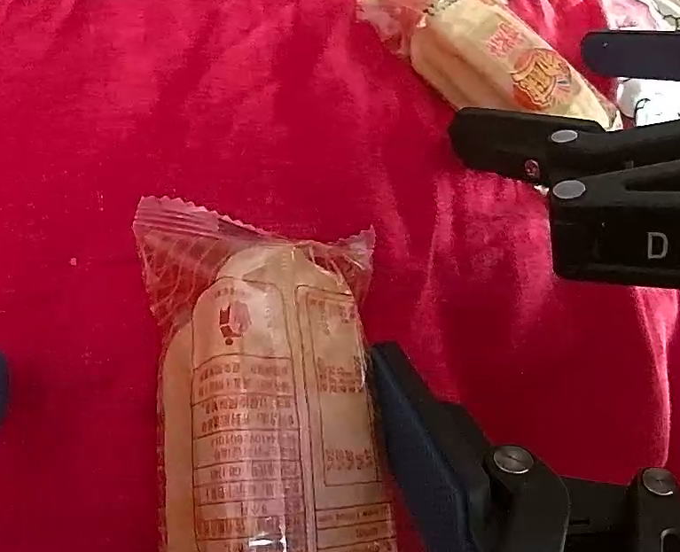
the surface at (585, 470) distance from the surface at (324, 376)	8.5 cm
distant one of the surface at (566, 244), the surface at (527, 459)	the surface at (566, 244)
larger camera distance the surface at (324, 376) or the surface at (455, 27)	the surface at (455, 27)
